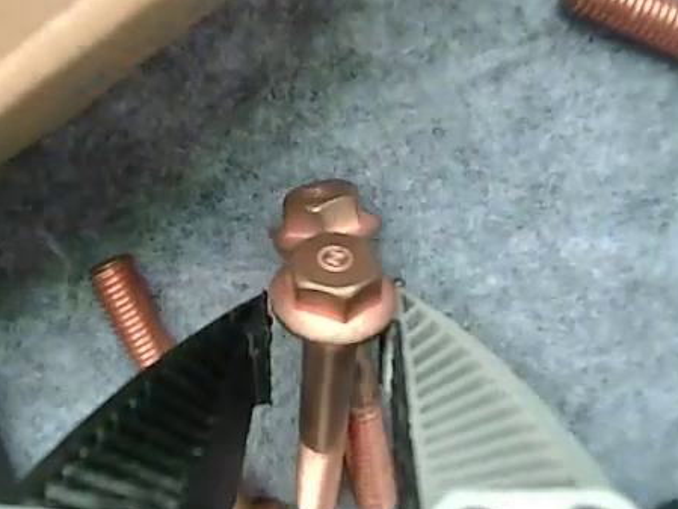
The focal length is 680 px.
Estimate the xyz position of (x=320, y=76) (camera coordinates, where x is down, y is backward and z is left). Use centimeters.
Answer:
(-3.4, -12.9, 0.3)

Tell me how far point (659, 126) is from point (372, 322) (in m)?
0.069

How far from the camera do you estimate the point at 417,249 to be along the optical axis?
14.0cm

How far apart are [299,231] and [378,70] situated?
0.115 feet

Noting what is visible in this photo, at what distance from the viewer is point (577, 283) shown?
0.143 metres

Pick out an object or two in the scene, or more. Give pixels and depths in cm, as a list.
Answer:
- bolt (319, 434): 13.2 cm

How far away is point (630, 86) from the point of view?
13.0 cm

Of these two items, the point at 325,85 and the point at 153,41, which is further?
the point at 325,85

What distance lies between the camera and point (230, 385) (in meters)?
0.106

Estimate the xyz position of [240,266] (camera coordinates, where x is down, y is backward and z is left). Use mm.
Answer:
(3, -141, 20)

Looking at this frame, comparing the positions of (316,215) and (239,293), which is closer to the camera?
(316,215)

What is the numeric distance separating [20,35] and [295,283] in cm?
7.0

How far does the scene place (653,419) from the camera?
153 mm

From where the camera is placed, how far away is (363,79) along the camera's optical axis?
0.423 ft

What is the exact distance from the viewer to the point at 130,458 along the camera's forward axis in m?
0.089

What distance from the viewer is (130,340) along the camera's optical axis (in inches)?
5.46
